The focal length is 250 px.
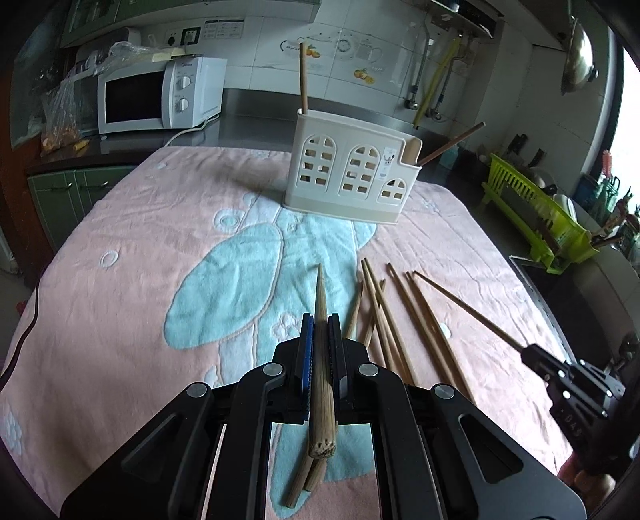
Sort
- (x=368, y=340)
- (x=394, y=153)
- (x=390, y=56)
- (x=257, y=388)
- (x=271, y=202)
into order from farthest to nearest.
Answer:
(x=390, y=56)
(x=271, y=202)
(x=394, y=153)
(x=368, y=340)
(x=257, y=388)

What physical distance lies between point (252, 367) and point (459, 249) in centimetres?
38.7

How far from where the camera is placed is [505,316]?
0.296 metres

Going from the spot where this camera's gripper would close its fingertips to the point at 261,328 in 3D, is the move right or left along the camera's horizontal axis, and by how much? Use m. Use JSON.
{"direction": "left", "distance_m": 0.055}

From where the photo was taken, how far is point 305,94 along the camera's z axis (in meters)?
0.251

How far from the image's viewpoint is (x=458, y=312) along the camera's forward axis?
0.280 m

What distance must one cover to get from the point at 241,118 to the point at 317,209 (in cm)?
76.4

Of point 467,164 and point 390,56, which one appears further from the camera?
point 467,164

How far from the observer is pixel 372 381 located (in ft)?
0.221

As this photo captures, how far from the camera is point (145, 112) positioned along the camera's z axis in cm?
54.2

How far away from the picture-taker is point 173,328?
0.608 ft

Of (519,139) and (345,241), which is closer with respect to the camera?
(345,241)

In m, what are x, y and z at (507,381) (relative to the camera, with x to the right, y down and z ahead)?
(0.224, 0.149, 0.209)

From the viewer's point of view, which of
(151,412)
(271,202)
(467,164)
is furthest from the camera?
(467,164)

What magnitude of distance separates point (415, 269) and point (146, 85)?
89.9 centimetres

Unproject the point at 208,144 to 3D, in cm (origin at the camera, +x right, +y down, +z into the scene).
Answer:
(-29.8, -29.8, 54.6)

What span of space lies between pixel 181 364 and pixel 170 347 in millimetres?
19

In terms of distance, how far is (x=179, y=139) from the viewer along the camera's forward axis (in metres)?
0.547

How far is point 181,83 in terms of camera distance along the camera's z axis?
1.650ft

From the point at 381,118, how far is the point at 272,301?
3.491 ft

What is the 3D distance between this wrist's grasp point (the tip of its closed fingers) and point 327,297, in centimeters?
12.6

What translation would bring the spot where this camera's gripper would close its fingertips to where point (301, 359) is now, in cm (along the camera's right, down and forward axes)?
(-0.7, 0.0, -4.9)

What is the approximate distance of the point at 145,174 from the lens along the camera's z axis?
1.197 feet

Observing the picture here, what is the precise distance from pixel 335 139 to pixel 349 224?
0.431 ft

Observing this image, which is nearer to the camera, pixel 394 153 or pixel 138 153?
pixel 394 153

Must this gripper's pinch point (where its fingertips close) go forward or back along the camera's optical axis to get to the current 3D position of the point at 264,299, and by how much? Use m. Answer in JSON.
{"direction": "forward", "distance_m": 0.107}

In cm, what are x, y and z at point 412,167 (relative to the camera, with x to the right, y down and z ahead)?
(13.3, -13.5, 33.2)
